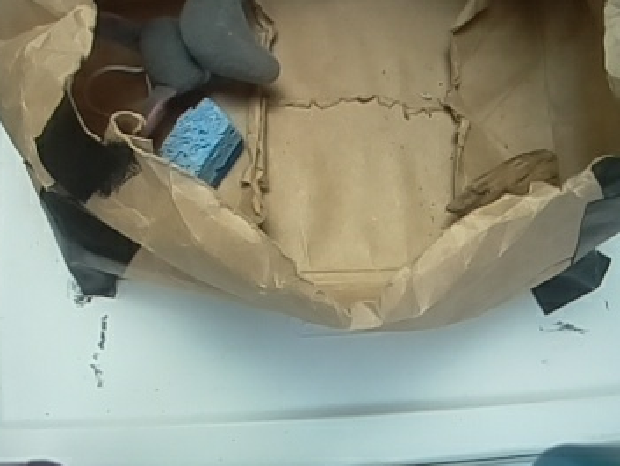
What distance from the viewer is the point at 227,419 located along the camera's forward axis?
0.931 ft

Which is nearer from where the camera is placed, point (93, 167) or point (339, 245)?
point (93, 167)

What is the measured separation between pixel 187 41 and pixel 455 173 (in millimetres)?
147

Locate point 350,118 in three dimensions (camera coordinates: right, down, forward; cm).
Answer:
(2.1, -5.9, 30.9)

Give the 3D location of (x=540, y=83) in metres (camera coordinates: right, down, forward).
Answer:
(0.122, -0.079, 0.317)

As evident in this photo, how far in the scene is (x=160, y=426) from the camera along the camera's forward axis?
281 mm

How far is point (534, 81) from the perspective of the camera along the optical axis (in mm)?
317

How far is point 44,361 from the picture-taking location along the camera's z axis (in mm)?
284

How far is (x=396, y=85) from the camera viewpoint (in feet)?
1.042

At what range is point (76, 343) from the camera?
287 millimetres

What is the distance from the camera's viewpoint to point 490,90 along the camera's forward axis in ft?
1.038

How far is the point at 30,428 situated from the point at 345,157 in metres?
0.211

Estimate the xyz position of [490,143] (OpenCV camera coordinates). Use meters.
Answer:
(0.094, -0.046, 0.309)

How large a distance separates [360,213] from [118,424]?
0.162 metres

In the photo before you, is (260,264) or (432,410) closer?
(260,264)

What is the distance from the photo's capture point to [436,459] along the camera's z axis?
0.286 metres

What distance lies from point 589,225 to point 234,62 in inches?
6.76

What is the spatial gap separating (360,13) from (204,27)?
0.096m

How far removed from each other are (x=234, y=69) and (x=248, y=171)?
4.8cm

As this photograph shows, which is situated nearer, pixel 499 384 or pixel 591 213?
pixel 591 213

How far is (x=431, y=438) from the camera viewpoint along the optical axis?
28.8cm
